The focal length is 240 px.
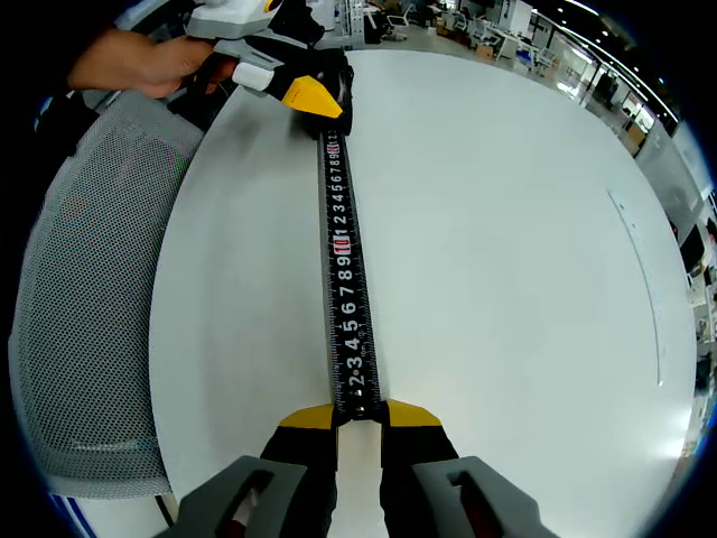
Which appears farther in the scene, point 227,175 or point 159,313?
point 227,175

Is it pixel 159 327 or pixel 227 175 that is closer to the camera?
pixel 159 327

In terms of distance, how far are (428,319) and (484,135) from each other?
0.672 ft

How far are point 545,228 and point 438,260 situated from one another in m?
0.110

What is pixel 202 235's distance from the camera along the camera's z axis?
6.48 inches

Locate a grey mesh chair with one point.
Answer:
(95, 290)

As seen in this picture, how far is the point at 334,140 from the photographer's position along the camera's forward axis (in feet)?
0.572

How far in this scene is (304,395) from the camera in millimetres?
126

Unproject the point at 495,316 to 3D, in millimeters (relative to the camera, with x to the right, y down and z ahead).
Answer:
(86, 21, 135)

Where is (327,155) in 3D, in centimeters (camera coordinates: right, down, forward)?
(-2.7, -10.1, 16.3)

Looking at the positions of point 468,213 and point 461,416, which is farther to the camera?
point 468,213

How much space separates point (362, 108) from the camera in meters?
0.204

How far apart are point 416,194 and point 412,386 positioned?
0.132m

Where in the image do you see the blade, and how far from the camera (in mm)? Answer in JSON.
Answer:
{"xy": [343, 290], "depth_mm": 127}

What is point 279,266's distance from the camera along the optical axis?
152mm

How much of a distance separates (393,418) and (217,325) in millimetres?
129

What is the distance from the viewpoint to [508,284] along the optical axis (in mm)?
141

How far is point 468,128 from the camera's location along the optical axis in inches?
7.50

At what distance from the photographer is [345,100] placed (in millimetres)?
170
